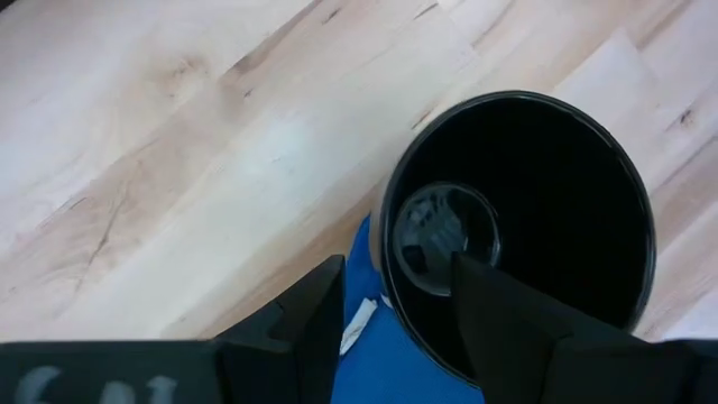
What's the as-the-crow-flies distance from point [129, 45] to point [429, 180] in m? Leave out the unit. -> 0.185
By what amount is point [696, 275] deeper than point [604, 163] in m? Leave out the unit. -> 0.098
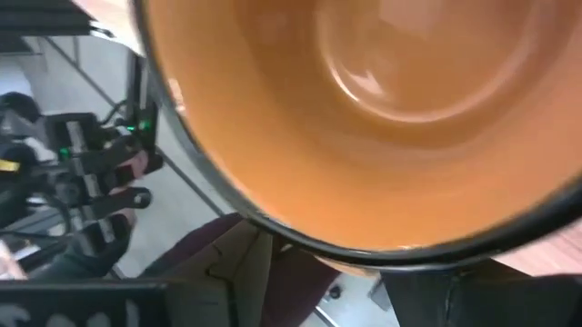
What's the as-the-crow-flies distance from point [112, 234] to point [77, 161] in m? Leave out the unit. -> 0.113
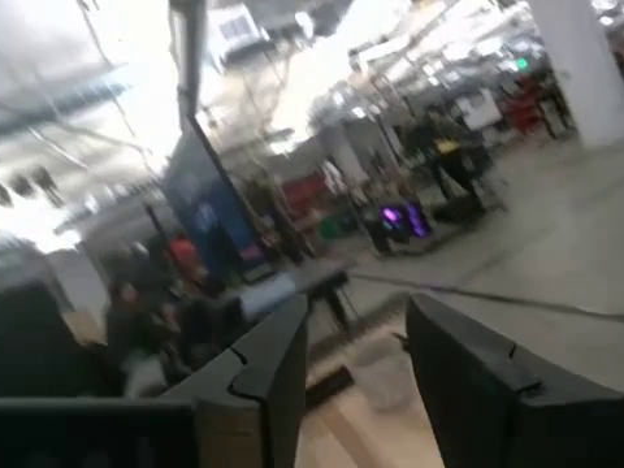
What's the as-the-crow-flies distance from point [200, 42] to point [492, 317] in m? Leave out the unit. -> 2.540
